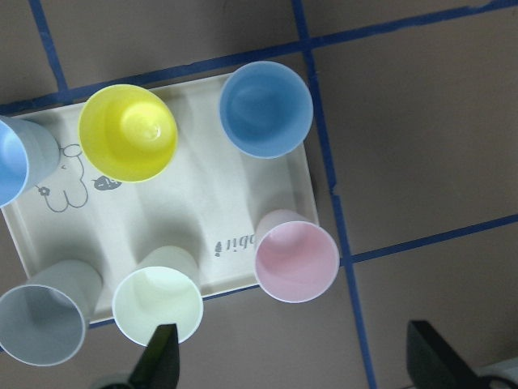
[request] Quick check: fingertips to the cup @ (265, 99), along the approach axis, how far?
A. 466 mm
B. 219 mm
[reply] B. 219 mm
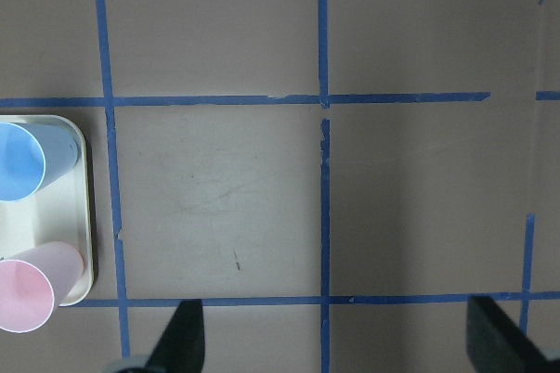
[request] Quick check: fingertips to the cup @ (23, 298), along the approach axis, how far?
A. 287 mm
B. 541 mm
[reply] A. 287 mm
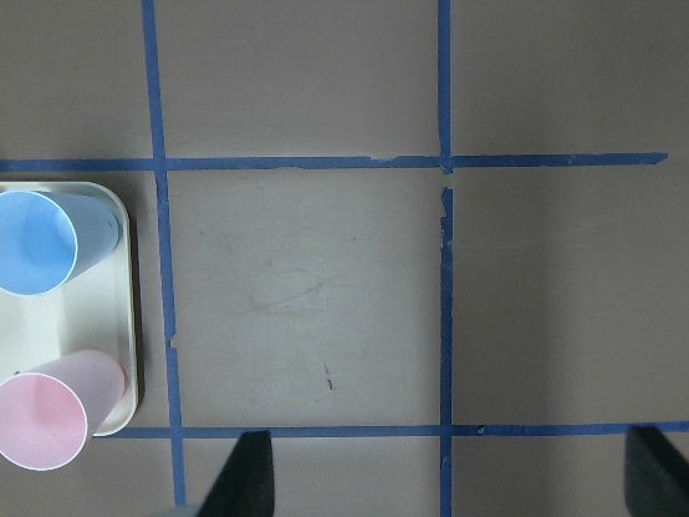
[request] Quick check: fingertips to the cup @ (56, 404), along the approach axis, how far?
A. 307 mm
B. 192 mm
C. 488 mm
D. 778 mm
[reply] A. 307 mm
